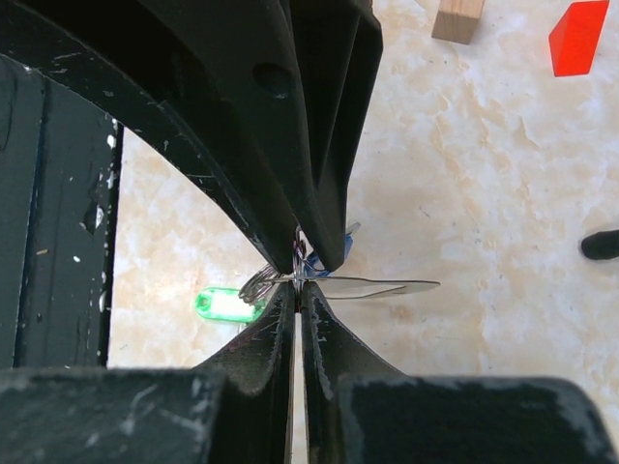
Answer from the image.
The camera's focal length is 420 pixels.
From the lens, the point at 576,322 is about 27.4cm away.
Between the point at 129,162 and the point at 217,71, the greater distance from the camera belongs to the point at 129,162.
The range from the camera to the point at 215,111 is 10.5cm.
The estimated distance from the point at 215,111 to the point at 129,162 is 25.2cm.
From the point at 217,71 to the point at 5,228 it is 32.0cm.
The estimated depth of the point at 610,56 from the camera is 30.9cm.
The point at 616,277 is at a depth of 27.7cm.
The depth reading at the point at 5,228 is 31.6cm.
